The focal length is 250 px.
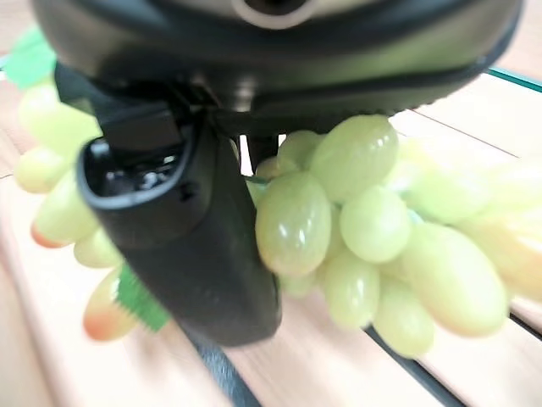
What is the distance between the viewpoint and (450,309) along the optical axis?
0.219ft

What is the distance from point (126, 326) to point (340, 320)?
0.082m

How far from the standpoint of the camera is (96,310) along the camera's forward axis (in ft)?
0.318

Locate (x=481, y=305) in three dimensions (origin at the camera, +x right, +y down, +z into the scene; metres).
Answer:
(0.053, 0.024, 0.063)

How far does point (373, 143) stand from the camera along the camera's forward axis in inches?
2.53

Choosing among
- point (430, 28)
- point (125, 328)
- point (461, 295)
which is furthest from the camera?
point (125, 328)

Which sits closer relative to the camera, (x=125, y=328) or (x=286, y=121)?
(x=286, y=121)

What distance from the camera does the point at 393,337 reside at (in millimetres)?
83

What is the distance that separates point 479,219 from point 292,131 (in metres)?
0.059

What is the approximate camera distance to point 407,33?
1.65 inches

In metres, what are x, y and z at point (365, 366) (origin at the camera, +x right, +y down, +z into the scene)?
(0.042, 0.069, 0.113)

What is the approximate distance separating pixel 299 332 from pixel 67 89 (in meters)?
0.121

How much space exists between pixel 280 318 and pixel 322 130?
6.6 centimetres

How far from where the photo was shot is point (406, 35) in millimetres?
42

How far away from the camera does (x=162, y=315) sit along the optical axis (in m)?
0.095

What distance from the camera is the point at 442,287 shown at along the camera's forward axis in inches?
2.65

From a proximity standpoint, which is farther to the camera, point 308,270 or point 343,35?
point 308,270

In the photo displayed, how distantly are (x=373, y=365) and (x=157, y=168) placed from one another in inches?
4.73

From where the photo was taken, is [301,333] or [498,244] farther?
[301,333]

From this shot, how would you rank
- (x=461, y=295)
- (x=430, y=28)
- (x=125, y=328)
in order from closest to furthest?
(x=430, y=28) → (x=461, y=295) → (x=125, y=328)

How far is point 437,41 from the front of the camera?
44mm

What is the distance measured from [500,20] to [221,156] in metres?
0.057

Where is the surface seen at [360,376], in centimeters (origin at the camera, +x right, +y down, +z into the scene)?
(3.9, 7.2, 11.1)
